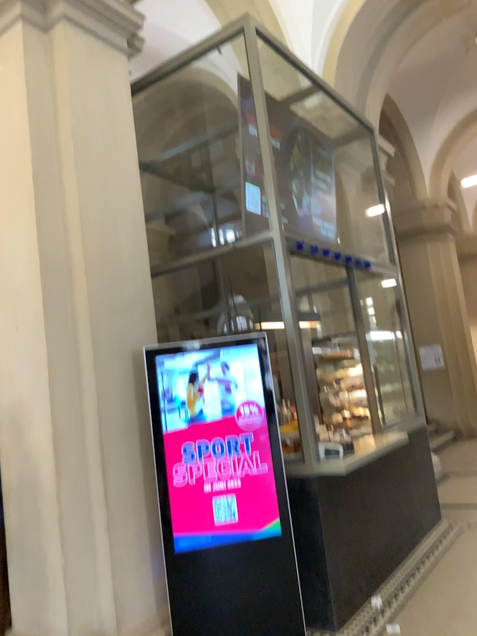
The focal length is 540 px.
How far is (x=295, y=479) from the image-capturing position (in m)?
3.20

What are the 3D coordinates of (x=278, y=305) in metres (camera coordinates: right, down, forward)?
(0.26, -0.07, 3.52)

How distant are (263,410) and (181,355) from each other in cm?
59

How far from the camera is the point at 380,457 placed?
407 centimetres

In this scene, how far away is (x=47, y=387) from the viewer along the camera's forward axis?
303cm

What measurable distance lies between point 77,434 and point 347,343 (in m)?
2.26

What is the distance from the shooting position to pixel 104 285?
3.24 m

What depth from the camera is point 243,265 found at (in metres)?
4.32

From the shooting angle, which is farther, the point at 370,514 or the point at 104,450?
the point at 370,514

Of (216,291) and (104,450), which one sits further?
(216,291)

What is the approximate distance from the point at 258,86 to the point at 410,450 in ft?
10.7

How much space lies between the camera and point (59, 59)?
3404 mm

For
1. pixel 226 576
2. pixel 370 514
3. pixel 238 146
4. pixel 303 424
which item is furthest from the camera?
pixel 238 146

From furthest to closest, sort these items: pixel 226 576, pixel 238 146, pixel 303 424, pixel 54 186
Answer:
pixel 238 146, pixel 303 424, pixel 54 186, pixel 226 576

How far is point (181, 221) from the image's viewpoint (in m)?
4.45

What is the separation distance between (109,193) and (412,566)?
137 inches

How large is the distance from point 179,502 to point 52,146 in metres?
2.28

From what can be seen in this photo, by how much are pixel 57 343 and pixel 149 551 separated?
4.29ft

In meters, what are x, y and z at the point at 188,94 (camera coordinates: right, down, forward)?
(-0.43, -1.91, 4.60)

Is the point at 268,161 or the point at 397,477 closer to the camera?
the point at 268,161

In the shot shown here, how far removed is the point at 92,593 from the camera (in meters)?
2.93

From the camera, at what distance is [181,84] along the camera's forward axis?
4.56 m

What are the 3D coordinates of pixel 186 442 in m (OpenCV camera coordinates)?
(-0.31, 0.73, 3.11)
